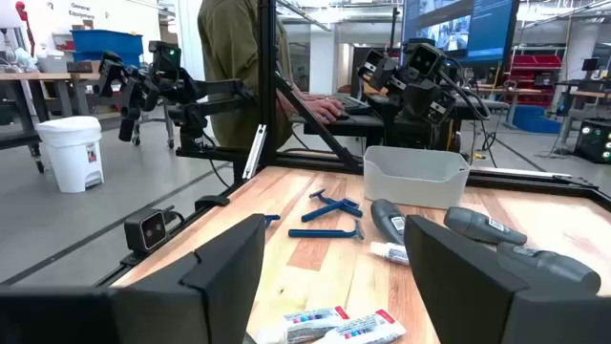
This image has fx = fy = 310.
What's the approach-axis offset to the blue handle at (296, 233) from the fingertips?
About 32.0 cm
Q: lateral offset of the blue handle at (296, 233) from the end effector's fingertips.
2.7 cm to the left
